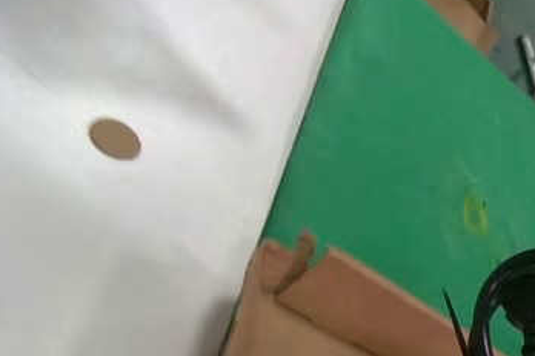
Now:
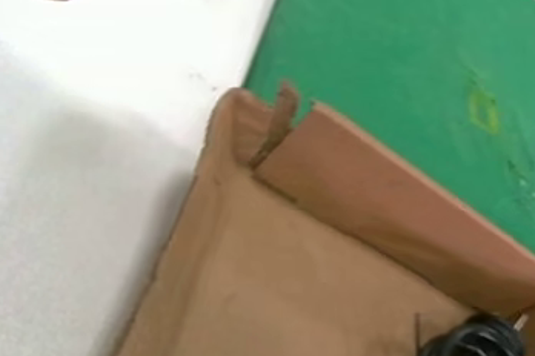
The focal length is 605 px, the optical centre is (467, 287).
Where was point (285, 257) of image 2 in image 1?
out of view
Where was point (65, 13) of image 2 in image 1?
[132, 170]
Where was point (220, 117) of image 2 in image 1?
[254, 265]
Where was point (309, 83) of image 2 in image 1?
[323, 207]
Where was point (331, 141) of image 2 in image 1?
[341, 276]
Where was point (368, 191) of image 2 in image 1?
[370, 312]
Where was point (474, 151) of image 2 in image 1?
[465, 253]
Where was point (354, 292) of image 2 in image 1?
out of view
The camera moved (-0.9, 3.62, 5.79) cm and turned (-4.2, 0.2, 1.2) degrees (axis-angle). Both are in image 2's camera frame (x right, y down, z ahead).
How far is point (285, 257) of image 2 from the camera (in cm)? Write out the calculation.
In image 1: out of view, so can't triangulate
Estimated depth ≈ 27.4 cm
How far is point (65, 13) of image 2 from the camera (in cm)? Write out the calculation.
In image 1: (132, 170)
Lens distortion: too large to triangulate
Estimated depth ≈ 25.7 cm
